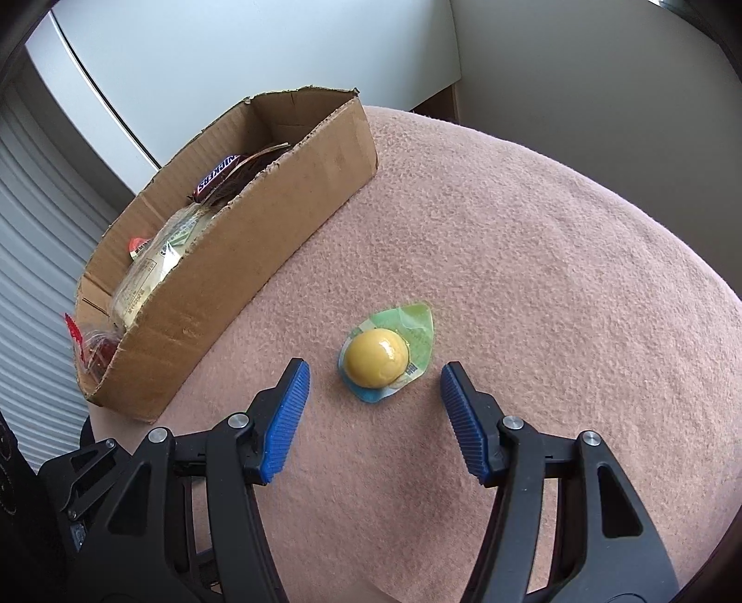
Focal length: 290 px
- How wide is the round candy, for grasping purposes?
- 0.028 metres.
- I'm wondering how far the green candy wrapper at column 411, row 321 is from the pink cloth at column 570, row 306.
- 0.081 metres.
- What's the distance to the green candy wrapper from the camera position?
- 0.129 metres.
